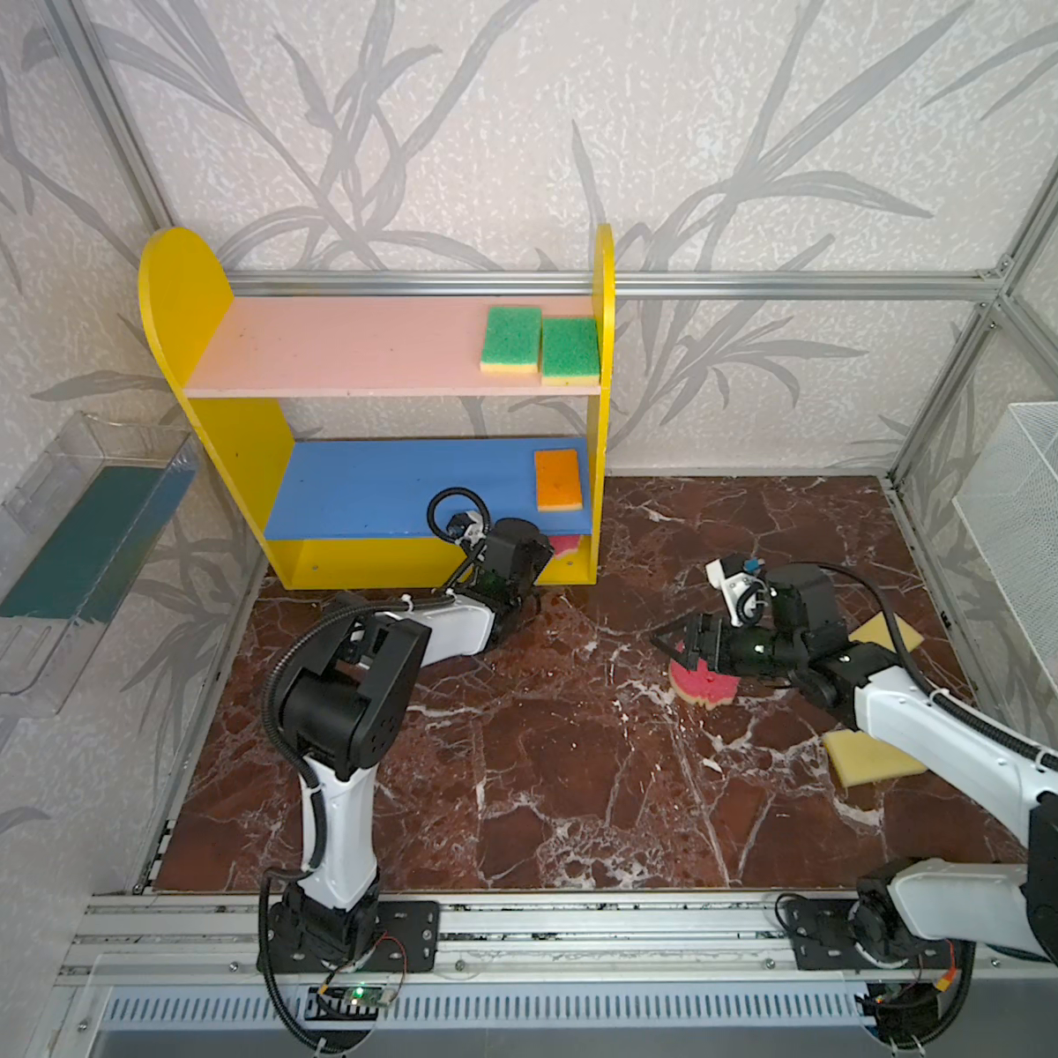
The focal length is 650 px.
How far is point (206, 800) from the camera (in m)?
0.860
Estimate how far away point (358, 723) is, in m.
0.522
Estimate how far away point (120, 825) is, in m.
0.834
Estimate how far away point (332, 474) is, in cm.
103.2
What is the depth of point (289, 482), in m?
1.034
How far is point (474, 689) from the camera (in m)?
0.960
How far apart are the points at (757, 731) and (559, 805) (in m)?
0.300
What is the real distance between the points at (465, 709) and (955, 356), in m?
0.967
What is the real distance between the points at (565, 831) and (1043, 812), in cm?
54.5
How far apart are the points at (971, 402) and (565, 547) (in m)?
0.723
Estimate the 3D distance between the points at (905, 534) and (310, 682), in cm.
104.9
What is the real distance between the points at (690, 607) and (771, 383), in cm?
42.3
